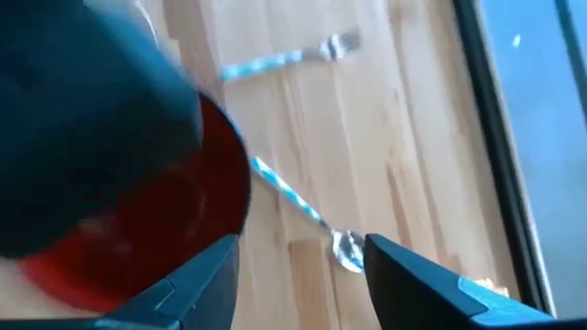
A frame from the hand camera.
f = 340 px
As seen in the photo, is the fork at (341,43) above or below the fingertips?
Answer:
Above.
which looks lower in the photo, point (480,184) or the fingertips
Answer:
The fingertips.
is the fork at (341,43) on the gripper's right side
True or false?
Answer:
True.
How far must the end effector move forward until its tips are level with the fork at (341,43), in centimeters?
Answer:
37.0 centimeters.
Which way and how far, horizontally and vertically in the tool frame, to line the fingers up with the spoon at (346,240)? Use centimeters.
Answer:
Right by 7.0 centimeters, then down by 13.6 centimeters.
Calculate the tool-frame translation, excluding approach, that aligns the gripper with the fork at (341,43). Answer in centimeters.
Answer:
Right by 7.3 centimeters, then up by 7.6 centimeters.
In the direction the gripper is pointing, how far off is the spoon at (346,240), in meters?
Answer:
0.250 meters.
